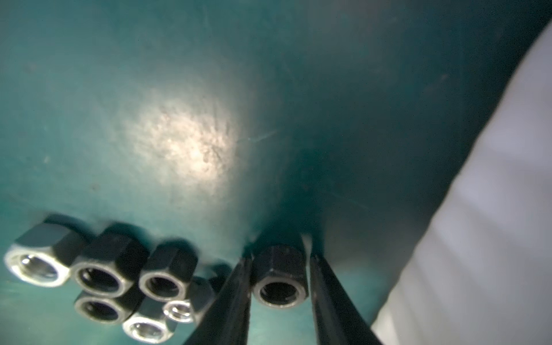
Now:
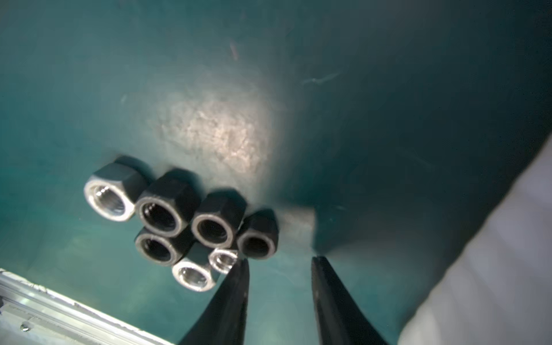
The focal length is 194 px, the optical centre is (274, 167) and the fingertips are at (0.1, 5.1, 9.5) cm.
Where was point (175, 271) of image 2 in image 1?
[126, 328]
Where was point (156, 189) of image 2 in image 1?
[93, 252]
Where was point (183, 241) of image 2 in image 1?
[131, 298]
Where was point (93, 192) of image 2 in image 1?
[16, 261]
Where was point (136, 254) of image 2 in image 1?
[77, 316]
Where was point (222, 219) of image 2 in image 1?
[171, 275]
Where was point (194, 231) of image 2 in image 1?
[142, 289]
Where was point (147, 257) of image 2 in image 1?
[91, 319]
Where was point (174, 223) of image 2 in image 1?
[117, 284]
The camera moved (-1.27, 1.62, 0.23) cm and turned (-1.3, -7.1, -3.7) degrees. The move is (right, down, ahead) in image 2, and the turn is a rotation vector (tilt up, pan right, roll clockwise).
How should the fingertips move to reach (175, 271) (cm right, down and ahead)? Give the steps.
Match in image 1: (126, 328)
Lens distortion: small, but non-square pixels can throw off triangulation
Depth ≈ 10.5 cm
Right of the camera ≈ -5.4 cm
Down from the camera ≈ 5.3 cm
Offset = (right, down, depth) − fingertips = (-5.4, 5.3, 10.5) − (0.1, 5.1, 9.5) = (-5.5, 0.2, 1.0) cm
Is that point where the fingertips would close? no
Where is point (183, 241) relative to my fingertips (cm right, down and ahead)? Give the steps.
Match in image 1: (131, 298)
Lens distortion: small, but non-square pixels can throw off triangulation
Depth ≈ 10.0 cm
Right of the camera ≈ -4.7 cm
Down from the camera ≈ 3.5 cm
Offset = (right, down, depth) − fingertips = (-4.7, 3.5, 10.0) − (0.1, 5.1, 9.5) = (-4.8, -1.6, 0.5) cm
Is that point where the fingertips would close? maybe
